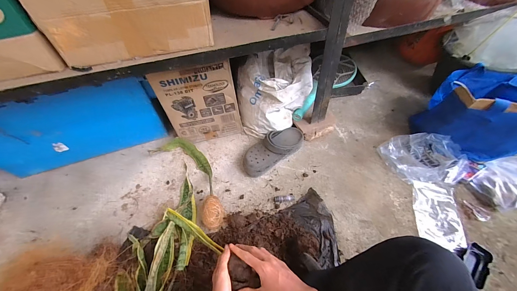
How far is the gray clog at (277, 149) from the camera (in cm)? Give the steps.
Edges: (243, 169), (300, 130)
True span ≈ 23.2 cm
Span in pixels = √((300 - 243)² + (169 - 130)²) = 69 px
Focal length ≈ 230 px
Distance = focal length · true span / span in pixels = 230 · 23.2 / 69 = 77.3 cm
